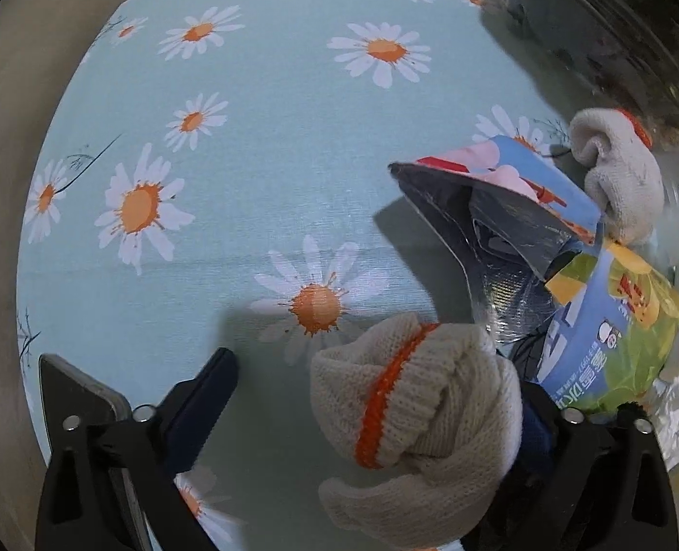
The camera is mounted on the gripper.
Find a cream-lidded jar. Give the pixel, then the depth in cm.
Can't see any cream-lidded jar.
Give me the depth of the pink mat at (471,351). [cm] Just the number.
No pink mat visible.
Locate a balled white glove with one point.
(416,419)
